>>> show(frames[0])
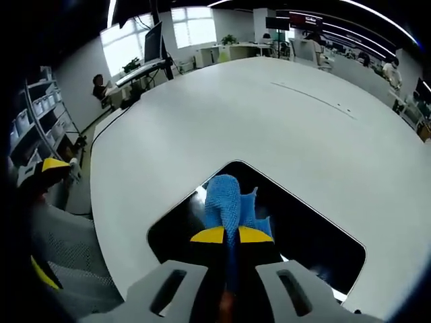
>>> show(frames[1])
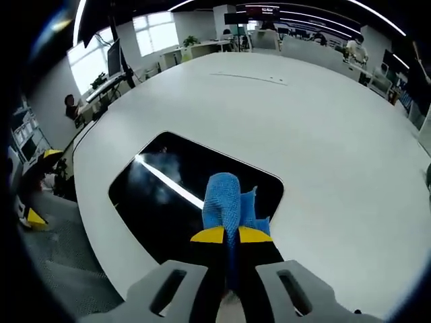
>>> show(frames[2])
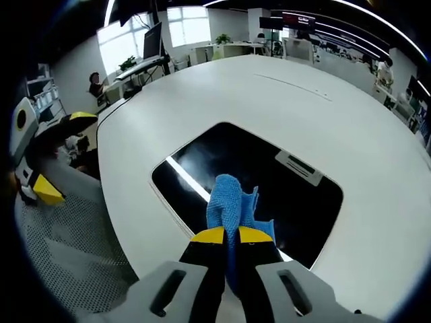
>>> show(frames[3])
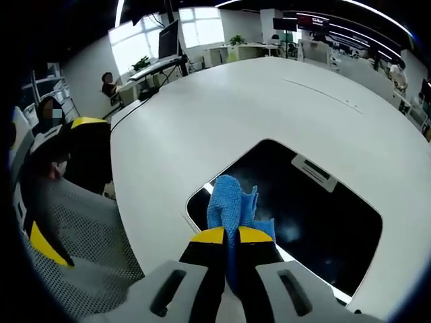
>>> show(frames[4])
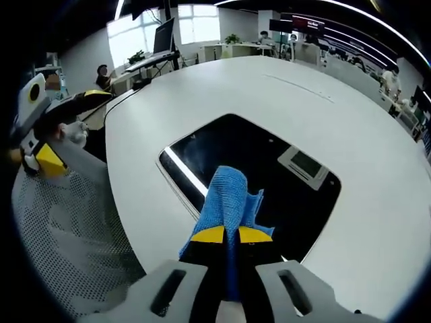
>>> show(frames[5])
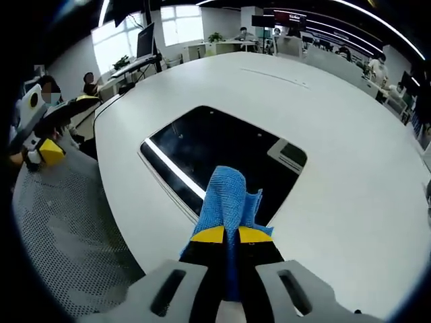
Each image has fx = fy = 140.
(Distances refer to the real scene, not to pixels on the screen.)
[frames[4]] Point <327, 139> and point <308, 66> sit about 1881 mm from each other.
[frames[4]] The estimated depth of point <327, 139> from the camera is 202 mm.
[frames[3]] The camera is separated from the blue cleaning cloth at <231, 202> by 113 mm.
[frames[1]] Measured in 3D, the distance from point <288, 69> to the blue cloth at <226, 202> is 621 mm.
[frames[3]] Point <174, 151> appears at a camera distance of 222 mm.
